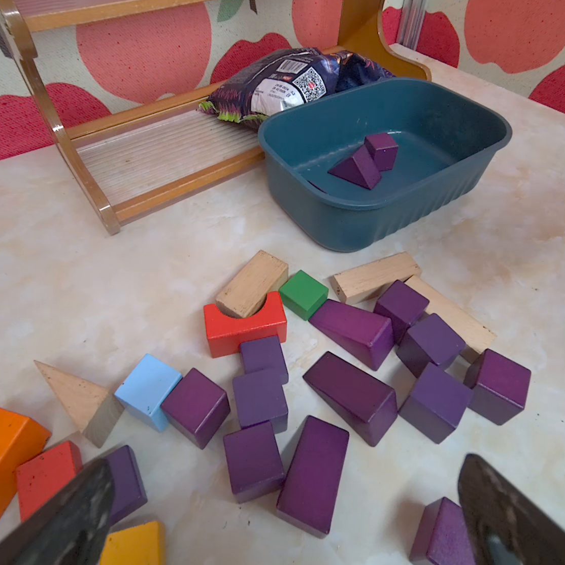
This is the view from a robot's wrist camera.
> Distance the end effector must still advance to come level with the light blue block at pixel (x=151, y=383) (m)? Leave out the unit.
0.101
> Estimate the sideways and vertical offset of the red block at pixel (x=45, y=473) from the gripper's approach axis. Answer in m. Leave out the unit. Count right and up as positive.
(-0.134, -0.093)
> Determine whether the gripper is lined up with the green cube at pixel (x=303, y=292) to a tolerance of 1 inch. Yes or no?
No.
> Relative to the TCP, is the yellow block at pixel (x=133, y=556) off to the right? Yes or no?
No.
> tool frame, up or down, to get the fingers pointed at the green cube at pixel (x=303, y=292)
down
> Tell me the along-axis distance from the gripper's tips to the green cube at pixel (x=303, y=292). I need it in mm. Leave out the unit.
180
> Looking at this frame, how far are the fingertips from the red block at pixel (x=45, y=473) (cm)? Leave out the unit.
17.5
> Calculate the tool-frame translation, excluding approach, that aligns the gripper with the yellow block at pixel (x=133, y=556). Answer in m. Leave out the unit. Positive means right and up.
(-0.074, -0.106)
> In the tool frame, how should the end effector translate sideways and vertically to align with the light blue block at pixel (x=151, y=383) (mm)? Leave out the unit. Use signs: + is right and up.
(-82, -64)
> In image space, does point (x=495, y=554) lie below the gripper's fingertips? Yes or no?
Yes.
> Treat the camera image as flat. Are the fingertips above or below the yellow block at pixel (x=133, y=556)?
Above.
